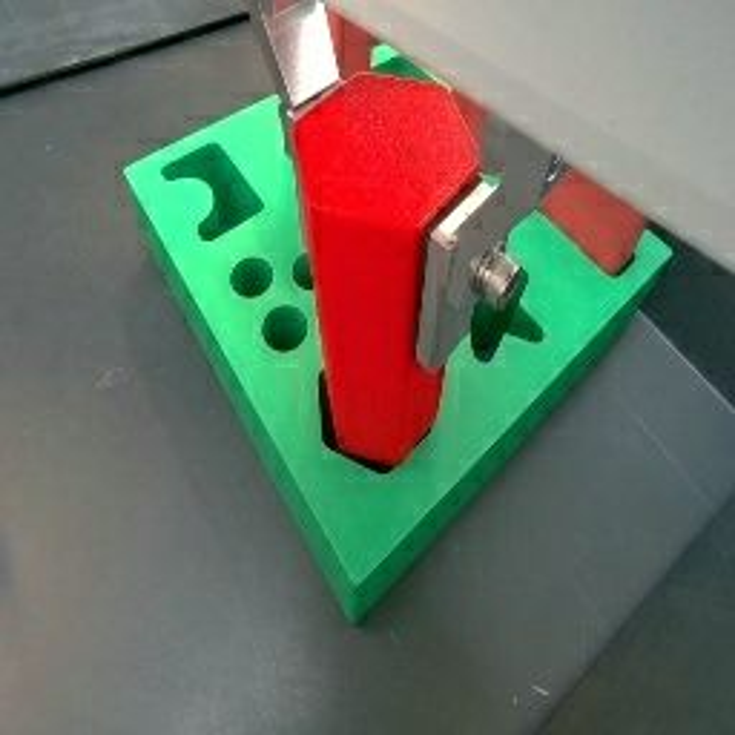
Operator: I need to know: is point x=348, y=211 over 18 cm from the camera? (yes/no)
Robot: no
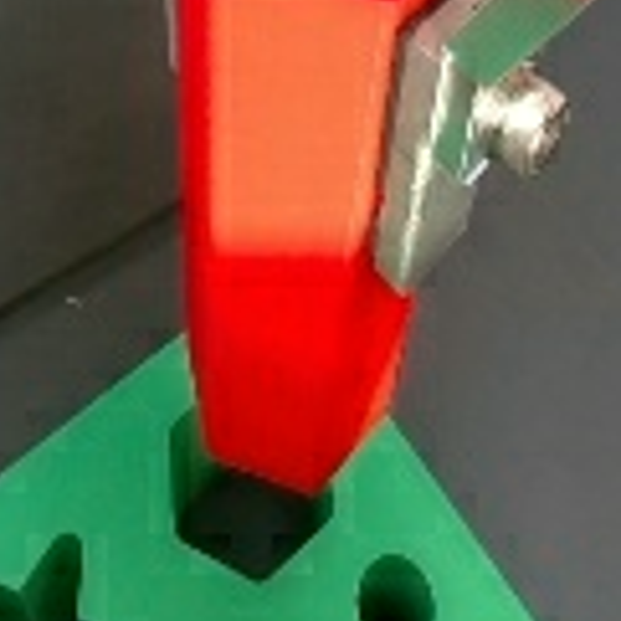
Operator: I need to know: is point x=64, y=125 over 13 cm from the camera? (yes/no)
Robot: yes
